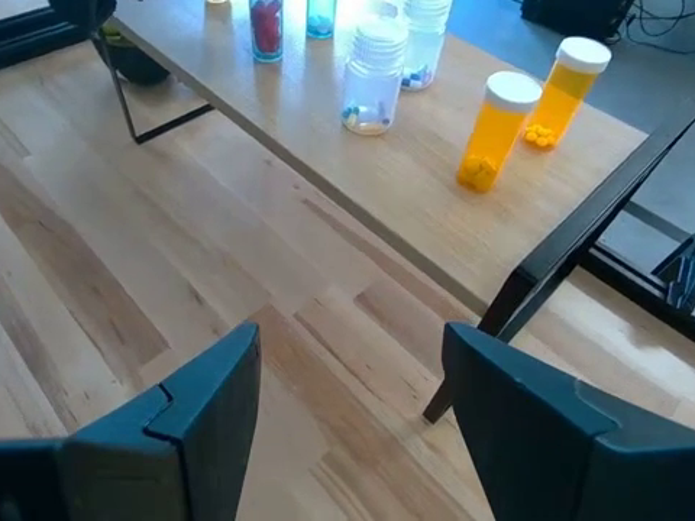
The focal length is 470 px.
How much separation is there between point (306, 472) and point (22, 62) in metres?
0.59

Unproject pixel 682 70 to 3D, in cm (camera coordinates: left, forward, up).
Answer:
(-158.8, 232.8, 90.6)

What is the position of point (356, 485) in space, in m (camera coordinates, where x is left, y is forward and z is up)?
(-0.006, 0.308, -0.148)

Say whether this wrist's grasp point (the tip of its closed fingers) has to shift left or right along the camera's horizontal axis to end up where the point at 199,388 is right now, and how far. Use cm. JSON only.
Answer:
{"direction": "left", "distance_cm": 2.6}

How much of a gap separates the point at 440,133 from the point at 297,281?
17.1 centimetres

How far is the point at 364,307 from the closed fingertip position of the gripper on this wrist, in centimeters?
28.3

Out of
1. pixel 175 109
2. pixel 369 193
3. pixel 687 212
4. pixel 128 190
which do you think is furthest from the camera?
pixel 687 212

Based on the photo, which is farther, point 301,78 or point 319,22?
point 319,22

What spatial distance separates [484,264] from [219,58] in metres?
0.24

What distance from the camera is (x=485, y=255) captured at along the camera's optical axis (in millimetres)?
247

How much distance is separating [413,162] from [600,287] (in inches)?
9.93

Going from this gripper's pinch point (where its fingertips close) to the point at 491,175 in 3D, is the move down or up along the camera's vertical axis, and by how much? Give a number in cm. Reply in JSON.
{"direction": "up", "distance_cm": 6.6}

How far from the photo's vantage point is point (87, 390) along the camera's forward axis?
1.056 ft

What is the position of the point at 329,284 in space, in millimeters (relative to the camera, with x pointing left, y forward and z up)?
(16, 402, -20)

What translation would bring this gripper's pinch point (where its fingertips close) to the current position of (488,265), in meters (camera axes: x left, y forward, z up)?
(-0.068, 0.133, 0.016)

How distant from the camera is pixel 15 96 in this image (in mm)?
507

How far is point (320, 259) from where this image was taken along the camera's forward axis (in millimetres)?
416

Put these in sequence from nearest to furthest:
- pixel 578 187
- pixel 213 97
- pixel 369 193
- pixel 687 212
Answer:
1. pixel 369 193
2. pixel 578 187
3. pixel 213 97
4. pixel 687 212

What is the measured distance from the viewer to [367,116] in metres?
0.29

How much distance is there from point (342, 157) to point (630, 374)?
29.0 centimetres

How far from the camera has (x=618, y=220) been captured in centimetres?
164.8

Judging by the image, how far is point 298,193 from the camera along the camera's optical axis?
0.46m

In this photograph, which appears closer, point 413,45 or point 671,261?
point 413,45

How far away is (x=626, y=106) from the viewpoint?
2.09 metres

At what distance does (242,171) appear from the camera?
47.3cm

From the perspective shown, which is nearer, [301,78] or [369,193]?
[369,193]

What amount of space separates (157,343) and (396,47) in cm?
26.6
